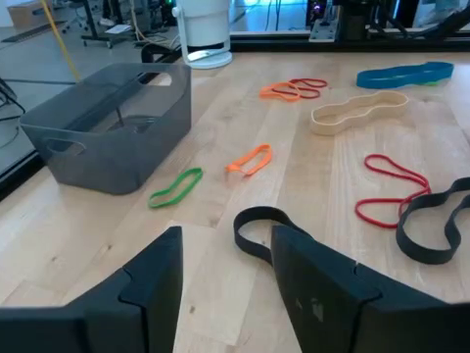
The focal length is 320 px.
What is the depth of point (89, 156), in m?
0.321
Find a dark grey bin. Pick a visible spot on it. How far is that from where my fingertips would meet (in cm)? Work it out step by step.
Where the fingertips would meet: at (224, 235), depth ≈ 11.0 cm
Dark grey bin: at (102, 155), depth ≈ 31.6 cm
Forward = object depth - fingertip depth = 31.6 - 11.0 = 20.6 cm
Right of the fingertips ≈ -10.3 cm
Down from the fingertips ≈ -4.3 cm
Straight-line distance = √(forward² + right² + down²) = √(20.6² + (-10.3)² + (-4.3)²) = 23.4 cm
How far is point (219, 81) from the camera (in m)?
0.581
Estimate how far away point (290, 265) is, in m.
0.088
